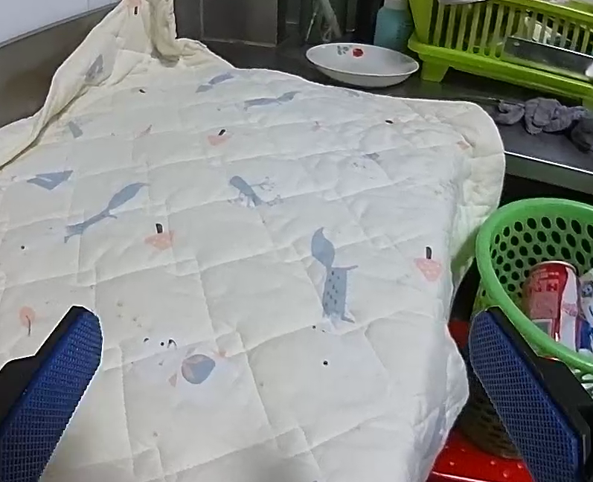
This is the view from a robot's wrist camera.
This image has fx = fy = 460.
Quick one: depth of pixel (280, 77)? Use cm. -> 65.1
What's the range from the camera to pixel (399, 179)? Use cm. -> 44.3
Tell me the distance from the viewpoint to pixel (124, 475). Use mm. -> 205
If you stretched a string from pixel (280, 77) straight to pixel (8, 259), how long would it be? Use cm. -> 47.3
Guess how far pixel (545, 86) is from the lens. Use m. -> 0.653
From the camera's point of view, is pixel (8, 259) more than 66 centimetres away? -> no
